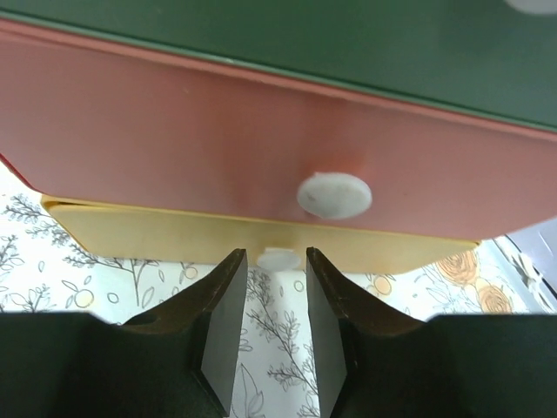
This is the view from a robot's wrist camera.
**Question:** Which has the larger distance to the camera, point column 399, row 82 or point column 445, row 296?
**Answer:** point column 445, row 296

**Question:** how far between point column 85, row 128 and point column 399, row 82
(in m) Just the number.
**Answer:** 0.07

**Question:** How far off is point column 85, row 128 from whoever took this picture (m)? Just the number.
**Answer:** 0.08

**Question:** What's the depth to point column 241, row 214 (m)? Just the number.
**Answer:** 0.13

**Question:** What's the range from the camera to point column 406, row 42 (m)? Just the number.
**Answer:** 0.06

**Question:** is point column 336, row 383 more distant from the lens than point column 267, row 319
**Answer:** No

